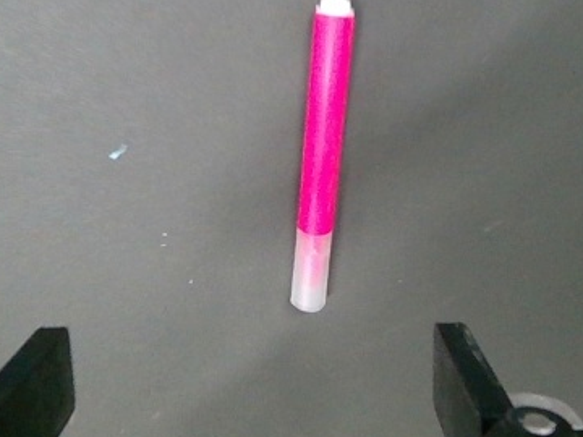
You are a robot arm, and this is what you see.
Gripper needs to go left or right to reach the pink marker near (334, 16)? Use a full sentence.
To grasp the pink marker near (334, 16), the jaws have to slide right.
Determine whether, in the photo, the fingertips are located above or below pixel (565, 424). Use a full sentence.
In the photo, the fingertips are above pixel (565, 424).
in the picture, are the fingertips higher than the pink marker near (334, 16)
No.
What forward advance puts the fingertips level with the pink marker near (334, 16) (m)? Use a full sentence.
In the pointing direction, the distance still to close between the jaws and the pink marker near (334, 16) is 0.097 meters.
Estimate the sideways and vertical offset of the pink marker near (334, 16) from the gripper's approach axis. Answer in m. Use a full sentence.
The alignment correction needed for the pink marker near (334, 16) in the gripper frame is 0.026 meters right and 0.100 meters up.
